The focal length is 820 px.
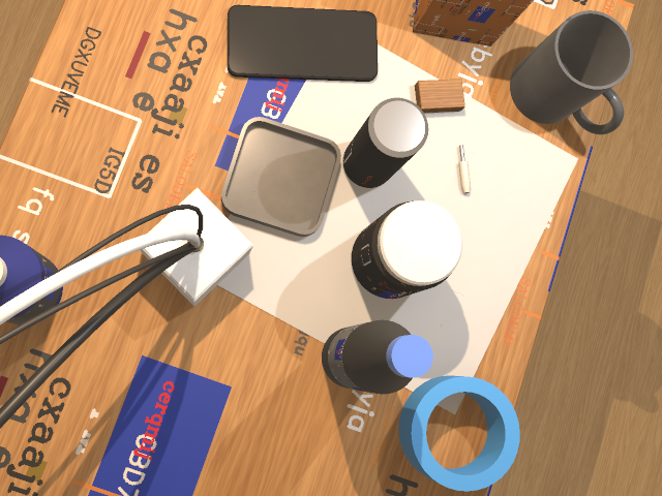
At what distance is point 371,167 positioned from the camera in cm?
74.9

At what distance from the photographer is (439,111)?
84.3cm

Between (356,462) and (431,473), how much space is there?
7.8 cm

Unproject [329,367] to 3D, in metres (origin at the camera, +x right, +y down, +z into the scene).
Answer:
(-0.001, 0.110, 0.754)

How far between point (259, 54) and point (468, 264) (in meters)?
0.30

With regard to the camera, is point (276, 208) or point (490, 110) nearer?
point (276, 208)

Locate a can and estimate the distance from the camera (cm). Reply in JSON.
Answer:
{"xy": [385, 142], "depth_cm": 69.4}

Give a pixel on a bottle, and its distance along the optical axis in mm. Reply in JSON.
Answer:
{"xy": [375, 357], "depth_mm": 618}

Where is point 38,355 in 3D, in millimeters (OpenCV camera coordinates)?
(-272, 101, 753)

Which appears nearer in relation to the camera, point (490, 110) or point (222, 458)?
point (222, 458)

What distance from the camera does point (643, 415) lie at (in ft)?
5.53

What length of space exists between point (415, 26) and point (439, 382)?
1.198 feet

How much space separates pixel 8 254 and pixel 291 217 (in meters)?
0.28

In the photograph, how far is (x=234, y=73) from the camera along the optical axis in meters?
0.81

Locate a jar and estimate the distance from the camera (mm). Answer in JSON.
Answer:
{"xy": [407, 250], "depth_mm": 694}

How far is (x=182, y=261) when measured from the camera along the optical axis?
28.41 inches

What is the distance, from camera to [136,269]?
2.003 ft

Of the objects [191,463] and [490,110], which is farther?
[490,110]

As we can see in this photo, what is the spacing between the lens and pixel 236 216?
79.9 centimetres

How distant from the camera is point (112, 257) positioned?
1.630 feet
